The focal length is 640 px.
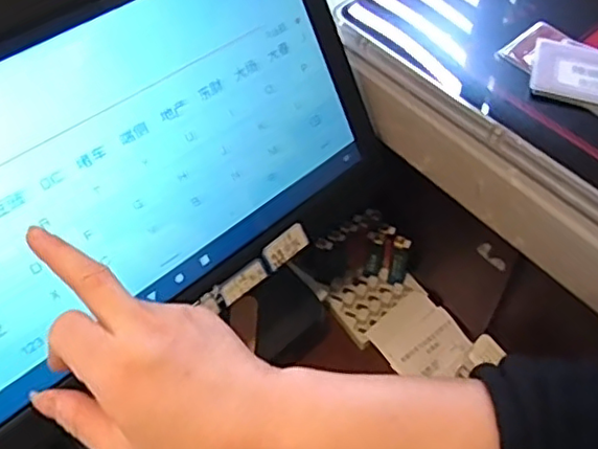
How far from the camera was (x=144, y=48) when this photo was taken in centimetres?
39.6

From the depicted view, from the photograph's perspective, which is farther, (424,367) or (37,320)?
(424,367)

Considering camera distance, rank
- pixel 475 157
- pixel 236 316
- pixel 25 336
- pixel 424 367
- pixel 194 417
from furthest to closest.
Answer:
1. pixel 424 367
2. pixel 236 316
3. pixel 475 157
4. pixel 25 336
5. pixel 194 417

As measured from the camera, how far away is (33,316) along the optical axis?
40.2cm

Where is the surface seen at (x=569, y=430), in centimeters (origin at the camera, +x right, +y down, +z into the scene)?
(13.0, 9.8, 31.0)

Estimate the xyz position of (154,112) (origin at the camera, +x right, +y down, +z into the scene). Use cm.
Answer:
(-9.2, -7.2, 41.1)

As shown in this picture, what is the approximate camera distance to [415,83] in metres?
0.46

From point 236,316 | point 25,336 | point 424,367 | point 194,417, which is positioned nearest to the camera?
point 194,417

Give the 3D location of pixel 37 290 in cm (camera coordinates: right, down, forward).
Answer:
(-15.4, 3.7, 39.8)

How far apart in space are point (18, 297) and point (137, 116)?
0.13 meters

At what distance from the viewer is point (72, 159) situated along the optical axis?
392 mm

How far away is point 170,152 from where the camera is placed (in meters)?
0.42

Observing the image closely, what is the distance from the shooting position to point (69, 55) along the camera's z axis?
0.38m

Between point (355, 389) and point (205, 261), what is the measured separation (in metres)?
0.16

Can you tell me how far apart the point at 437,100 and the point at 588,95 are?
10.5 centimetres

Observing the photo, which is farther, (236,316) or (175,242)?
(236,316)

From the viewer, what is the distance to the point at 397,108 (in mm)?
479

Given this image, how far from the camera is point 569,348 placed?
670 mm

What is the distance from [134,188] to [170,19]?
111 millimetres

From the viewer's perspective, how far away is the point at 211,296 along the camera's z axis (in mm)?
464

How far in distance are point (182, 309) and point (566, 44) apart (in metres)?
0.34

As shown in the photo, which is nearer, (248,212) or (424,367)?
(248,212)

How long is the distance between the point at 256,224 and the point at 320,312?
20.9 centimetres
